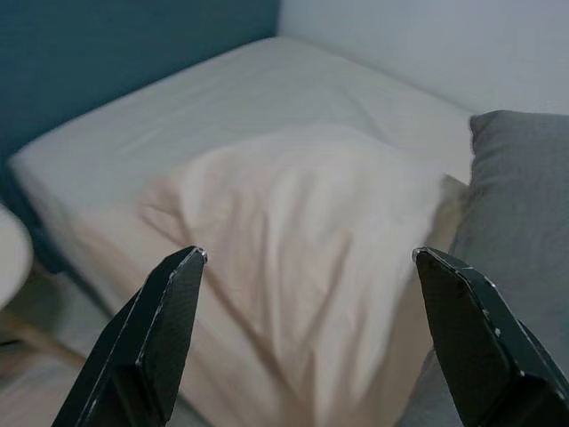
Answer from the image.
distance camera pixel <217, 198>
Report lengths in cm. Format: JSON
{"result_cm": 46.5}
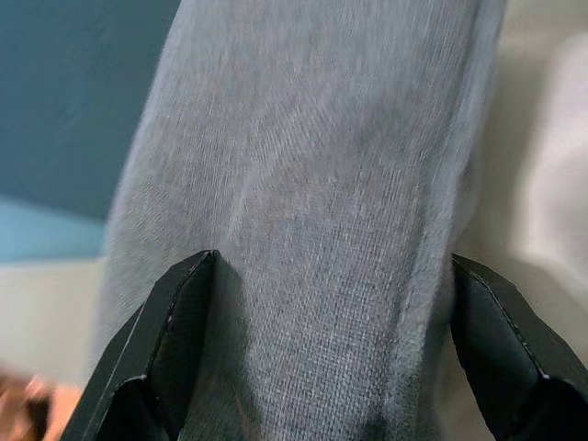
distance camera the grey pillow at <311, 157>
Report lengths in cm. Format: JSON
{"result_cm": 9.7}
